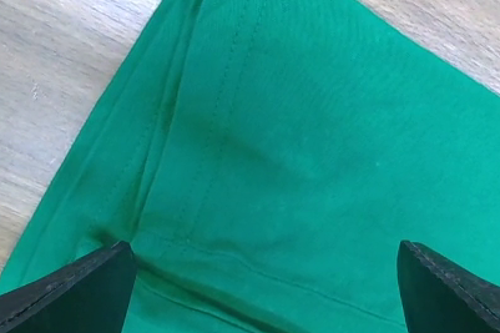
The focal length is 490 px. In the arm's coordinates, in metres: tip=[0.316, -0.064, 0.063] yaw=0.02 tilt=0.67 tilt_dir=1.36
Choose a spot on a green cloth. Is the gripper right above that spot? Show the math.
Green cloth: at (273, 136)
Where the gripper would land: (247, 209)
Error right in the image ≈ 0.011 m
Error up in the image ≈ 0.030 m
Image right, in the arm's axes = (cos(yaw), sin(yaw)) = (cos(0.02), sin(0.02)) = (1.000, 0.020)
Image up, in the arm's axes = (-sin(yaw), cos(yaw)) = (-0.020, 1.000)
Move = error right · image right + error up · image up = 0.011 · (1.000, 0.020) + 0.030 · (-0.020, 1.000) = (0.010, 0.030) m
Target = tip + move = (0.316, -0.064) + (0.010, 0.030) = (0.326, -0.034) m
Distance to move = √(0.010² + 0.030²) = 0.032 m
Lined up (within 0.02 m)? 0.032 ≥ 0.02, so no
